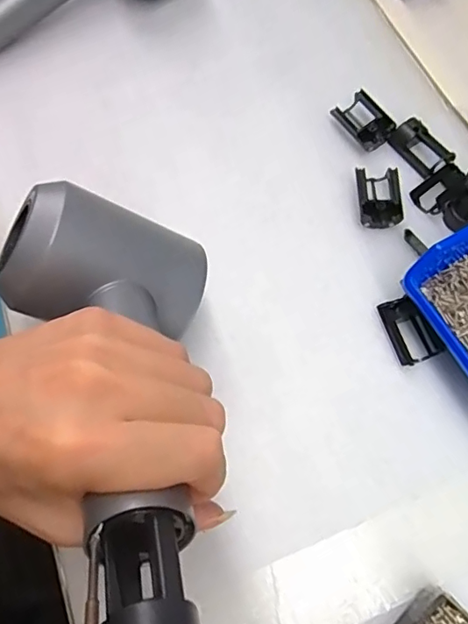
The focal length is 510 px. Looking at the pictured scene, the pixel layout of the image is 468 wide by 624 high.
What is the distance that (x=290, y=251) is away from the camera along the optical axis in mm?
371

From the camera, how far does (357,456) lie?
0.312 metres

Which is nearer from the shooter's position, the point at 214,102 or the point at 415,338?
the point at 415,338

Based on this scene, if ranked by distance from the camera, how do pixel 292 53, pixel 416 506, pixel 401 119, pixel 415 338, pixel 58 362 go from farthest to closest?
pixel 292 53 > pixel 401 119 > pixel 415 338 > pixel 416 506 > pixel 58 362

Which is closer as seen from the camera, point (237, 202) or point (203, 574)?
point (203, 574)

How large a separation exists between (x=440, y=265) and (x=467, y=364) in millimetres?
62

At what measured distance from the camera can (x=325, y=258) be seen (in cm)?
36.4

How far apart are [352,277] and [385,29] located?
9.61 inches

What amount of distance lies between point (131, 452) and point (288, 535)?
169 mm

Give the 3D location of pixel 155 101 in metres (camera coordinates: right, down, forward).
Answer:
(-0.068, -0.182, 0.435)

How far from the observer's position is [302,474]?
311mm

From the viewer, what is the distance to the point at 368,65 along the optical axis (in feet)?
1.370

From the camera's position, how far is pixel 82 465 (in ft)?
0.527

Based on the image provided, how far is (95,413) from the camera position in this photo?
0.166 meters

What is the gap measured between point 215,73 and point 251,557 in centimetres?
37.2

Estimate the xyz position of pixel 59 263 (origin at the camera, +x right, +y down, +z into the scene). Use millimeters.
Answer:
(-89, -25, 258)

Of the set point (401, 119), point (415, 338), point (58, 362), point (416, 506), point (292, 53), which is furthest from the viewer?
point (292, 53)

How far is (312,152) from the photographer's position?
1.315 ft

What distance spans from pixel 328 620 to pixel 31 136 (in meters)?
0.411

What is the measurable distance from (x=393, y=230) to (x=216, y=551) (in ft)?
0.789

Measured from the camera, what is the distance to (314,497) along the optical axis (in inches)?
12.00

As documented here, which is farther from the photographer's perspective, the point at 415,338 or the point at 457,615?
the point at 415,338

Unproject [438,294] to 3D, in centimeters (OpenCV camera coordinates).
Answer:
(12.3, -1.0, 30.7)
